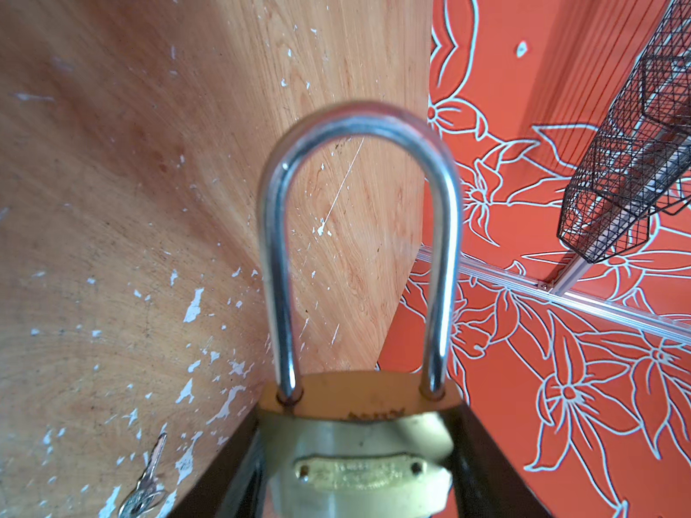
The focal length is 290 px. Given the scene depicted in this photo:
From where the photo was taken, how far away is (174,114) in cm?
13.5

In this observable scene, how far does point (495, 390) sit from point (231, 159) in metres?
0.813

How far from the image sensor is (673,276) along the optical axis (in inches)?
23.74

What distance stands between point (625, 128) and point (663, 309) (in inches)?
21.05

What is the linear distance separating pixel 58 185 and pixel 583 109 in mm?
626

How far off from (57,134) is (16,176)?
18 millimetres

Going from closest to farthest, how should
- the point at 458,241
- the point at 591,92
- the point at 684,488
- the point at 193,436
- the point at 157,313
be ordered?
the point at 458,241, the point at 157,313, the point at 193,436, the point at 591,92, the point at 684,488

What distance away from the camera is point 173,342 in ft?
0.560

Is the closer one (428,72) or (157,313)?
(157,313)

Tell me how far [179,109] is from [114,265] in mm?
72

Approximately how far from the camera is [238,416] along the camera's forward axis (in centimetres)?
25.1

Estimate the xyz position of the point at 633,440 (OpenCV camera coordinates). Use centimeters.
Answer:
(64.6, 38.0, 63.8)

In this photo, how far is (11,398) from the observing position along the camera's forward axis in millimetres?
114

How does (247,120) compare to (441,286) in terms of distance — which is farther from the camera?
(247,120)

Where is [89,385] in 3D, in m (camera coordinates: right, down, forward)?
(-0.114, 0.052, 0.137)

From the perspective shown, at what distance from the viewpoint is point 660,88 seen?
0.373 m

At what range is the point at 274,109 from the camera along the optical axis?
0.620ft

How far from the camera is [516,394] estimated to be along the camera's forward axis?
72.5 cm

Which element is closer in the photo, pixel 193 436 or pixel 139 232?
pixel 139 232

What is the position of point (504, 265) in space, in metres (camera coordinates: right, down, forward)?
(0.471, 0.017, 0.843)

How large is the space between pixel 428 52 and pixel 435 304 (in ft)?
1.626

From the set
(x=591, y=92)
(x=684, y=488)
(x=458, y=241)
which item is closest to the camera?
(x=458, y=241)

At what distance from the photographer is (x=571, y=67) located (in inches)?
16.21
